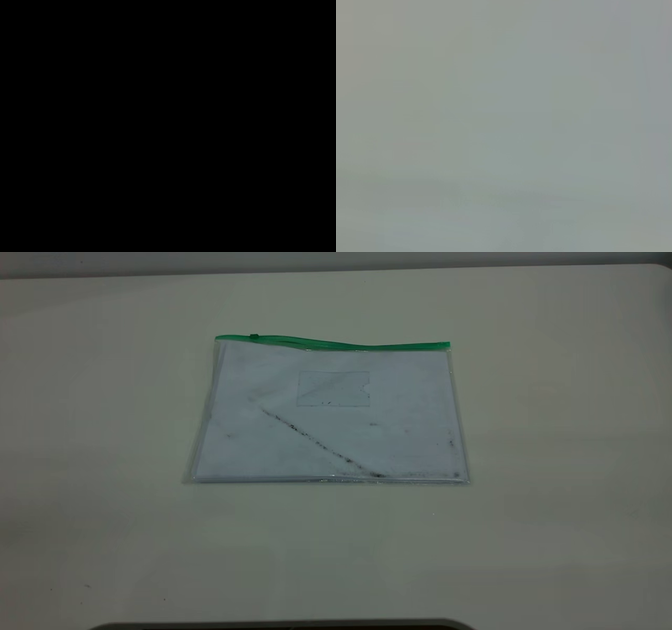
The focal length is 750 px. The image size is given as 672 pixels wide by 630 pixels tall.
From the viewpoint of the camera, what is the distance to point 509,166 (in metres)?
0.549

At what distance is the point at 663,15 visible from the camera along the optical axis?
662 mm

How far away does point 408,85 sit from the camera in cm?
58.0

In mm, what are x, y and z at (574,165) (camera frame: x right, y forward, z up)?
(52, 558, -29)

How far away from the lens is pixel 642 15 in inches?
25.95

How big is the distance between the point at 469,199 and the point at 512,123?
0.248ft

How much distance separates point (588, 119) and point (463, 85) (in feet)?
0.328

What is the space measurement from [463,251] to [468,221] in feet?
0.077

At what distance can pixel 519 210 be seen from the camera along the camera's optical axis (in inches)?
20.81

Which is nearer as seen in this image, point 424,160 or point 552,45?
point 424,160

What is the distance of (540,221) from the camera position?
0.526 metres

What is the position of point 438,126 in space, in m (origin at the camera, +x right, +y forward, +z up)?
(-0.049, 0.562, 0.000)

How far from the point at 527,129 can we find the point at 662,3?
0.187 metres

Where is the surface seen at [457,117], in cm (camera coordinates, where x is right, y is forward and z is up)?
(-3.4, 56.9, 0.7)

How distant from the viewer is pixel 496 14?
63.6 centimetres

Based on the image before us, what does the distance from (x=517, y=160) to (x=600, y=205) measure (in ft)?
0.224

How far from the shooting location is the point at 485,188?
0.536 meters

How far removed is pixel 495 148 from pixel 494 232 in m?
0.071

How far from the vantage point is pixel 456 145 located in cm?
55.4
